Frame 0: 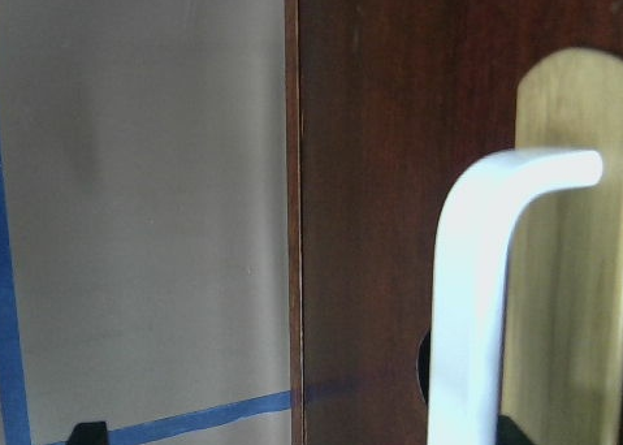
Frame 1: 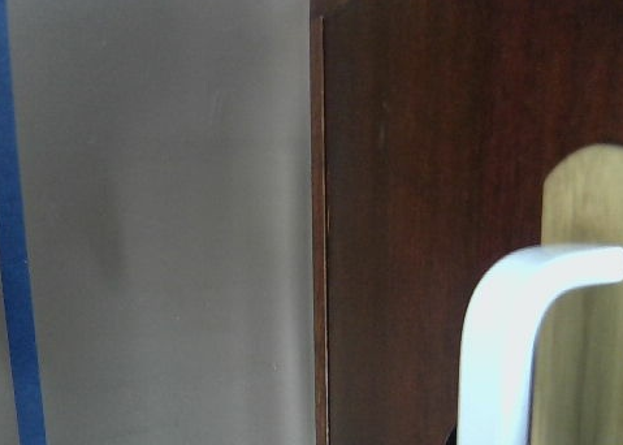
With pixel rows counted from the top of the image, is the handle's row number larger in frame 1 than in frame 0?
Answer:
yes
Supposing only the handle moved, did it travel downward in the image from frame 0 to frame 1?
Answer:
yes
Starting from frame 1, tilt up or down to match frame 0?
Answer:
down
